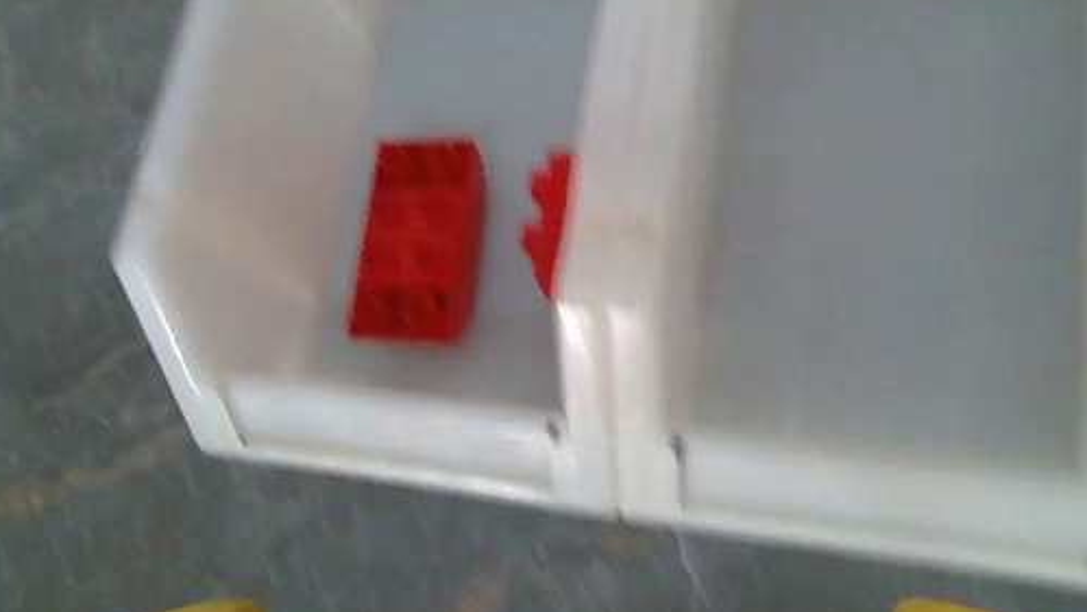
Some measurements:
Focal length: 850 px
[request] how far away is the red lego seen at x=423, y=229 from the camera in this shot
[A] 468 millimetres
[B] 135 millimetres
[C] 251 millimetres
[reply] [C] 251 millimetres
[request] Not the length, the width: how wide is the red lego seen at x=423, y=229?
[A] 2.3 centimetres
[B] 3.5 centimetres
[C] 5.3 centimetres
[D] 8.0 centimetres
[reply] [B] 3.5 centimetres
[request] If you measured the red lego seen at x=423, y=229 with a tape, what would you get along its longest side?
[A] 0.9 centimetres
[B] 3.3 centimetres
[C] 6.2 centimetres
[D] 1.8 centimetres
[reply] [C] 6.2 centimetres
